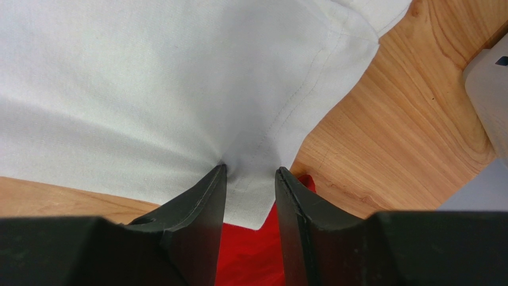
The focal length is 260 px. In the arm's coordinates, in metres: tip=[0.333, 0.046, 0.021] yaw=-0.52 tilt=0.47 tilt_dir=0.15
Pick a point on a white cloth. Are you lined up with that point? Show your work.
White cloth: pixel (157, 87)
Spot straight below the gripper: (246, 166)
Offset right in the picture ~ -0.040 m
Offset up in the picture ~ 0.053 m
Picture right, in the arm's axes = (cos(yaw), sin(yaw)) = (cos(-0.52), sin(-0.52)) = (0.868, -0.497)
Picture up, in the arm's axes = (-sin(yaw), cos(yaw)) = (0.497, 0.868)
Move = offset right * picture right + offset up * picture up = -0.040 * (0.868, -0.497) + 0.053 * (0.497, 0.868) = (-0.008, 0.066) m
New position = tip + move = (0.333, 0.046) + (-0.008, 0.066) = (0.325, 0.112) m
Distance to move = sqrt((-0.008)**2 + 0.066**2) = 0.066 m
Lined up (within 0.02 m)? 0.066 >= 0.02, so no
